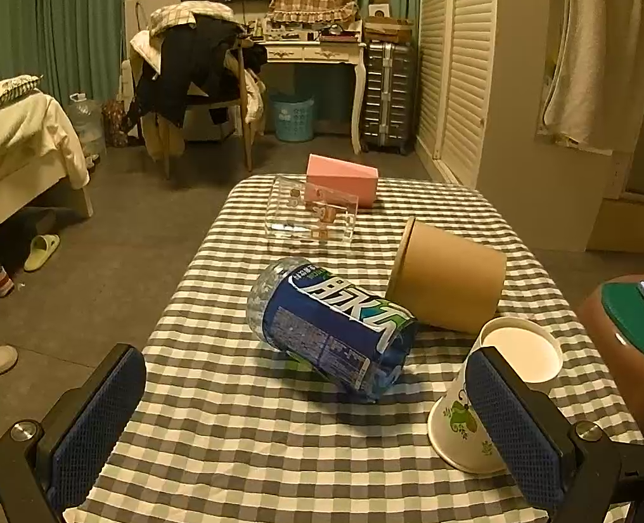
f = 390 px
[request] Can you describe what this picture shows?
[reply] A gripper's two jaws are in front of a table with a checked cloth, on which lie a plastic bottle, two cups, a clear container and a pink box, with a furnished room behind.
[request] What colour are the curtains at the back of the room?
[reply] The curtains are green.
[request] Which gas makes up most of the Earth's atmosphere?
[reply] Nitrogen
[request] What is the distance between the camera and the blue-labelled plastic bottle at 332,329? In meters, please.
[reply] 0.24 m
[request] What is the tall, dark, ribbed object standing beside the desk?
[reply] It is a suitcase.
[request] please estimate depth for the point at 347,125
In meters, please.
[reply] 2.61 m
